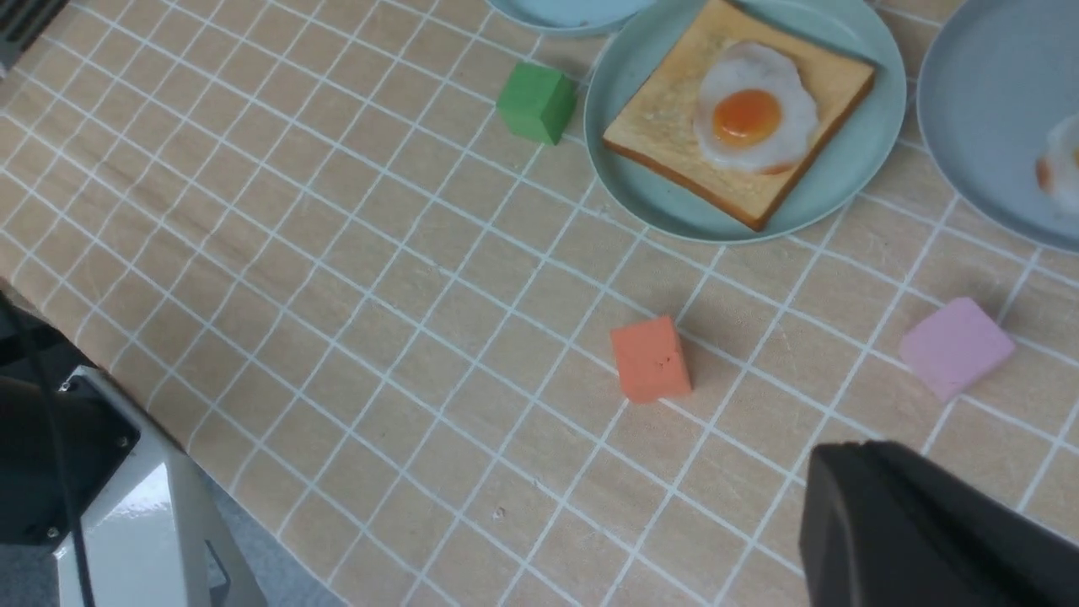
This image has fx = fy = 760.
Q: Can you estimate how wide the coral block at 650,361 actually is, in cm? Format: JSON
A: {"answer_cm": 3.5}
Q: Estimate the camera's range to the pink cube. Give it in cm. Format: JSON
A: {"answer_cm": 36.6}
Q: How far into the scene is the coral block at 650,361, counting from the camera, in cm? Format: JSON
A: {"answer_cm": 40.7}
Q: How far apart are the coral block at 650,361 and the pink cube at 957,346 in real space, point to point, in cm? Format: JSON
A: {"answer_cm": 14.7}
